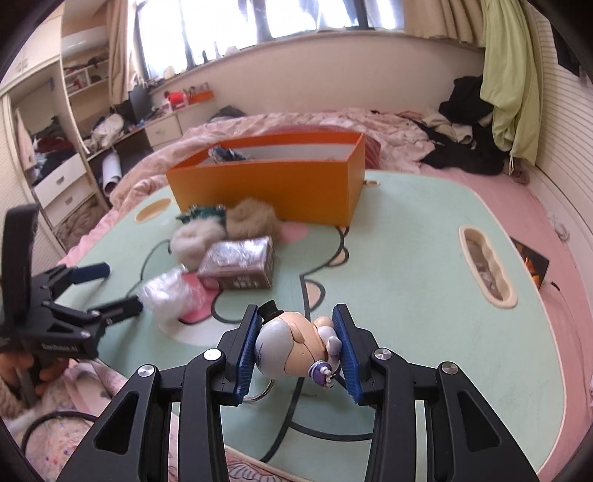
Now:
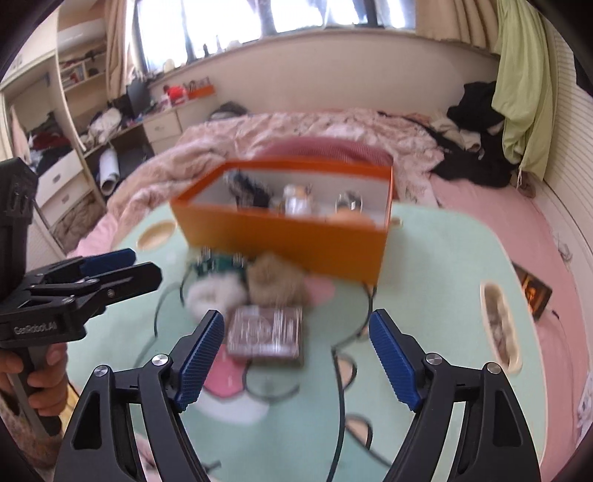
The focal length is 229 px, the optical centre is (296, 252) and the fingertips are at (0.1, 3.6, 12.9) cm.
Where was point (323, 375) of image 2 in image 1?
[290, 297]
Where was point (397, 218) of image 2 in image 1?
[374, 181]
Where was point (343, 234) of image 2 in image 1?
[310, 171]
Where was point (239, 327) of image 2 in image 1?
[212, 255]
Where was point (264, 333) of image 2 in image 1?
[234, 257]
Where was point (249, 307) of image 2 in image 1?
[224, 241]
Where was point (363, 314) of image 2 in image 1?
[334, 248]
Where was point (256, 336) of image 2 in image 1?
[226, 260]
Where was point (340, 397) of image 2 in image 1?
[306, 315]
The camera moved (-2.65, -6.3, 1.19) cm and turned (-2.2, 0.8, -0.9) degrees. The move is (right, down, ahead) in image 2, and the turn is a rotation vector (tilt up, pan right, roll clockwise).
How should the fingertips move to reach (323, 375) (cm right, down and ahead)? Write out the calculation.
Match in image 1: (290, 297)
Lens distortion: too large to triangulate
Depth by eye ≈ 14.8 cm
Right of the camera ≈ 2.0 cm
Down from the camera ≈ 9.0 cm
From the fingertips = (right, down, depth) − fingertips = (2.0, 9.0, 14.8) − (0.1, 3.6, 12.9) = (1.9, 5.4, 1.9) cm
If I closed now, would that point be between the fingertips? no
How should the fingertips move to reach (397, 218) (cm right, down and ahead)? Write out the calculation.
Match in image 1: (374, 181)
Lens distortion: too large to triangulate
Depth by eye ≈ 27.7 cm
Right of the camera ≈ 13.2 cm
Down from the camera ≈ -4.4 cm
From the fingertips = (right, down, depth) − fingertips = (13.2, -4.4, 27.7) − (0.1, 3.6, 12.9) = (13.1, -8.0, 14.8) cm
If I closed now, would that point be between the fingertips? no
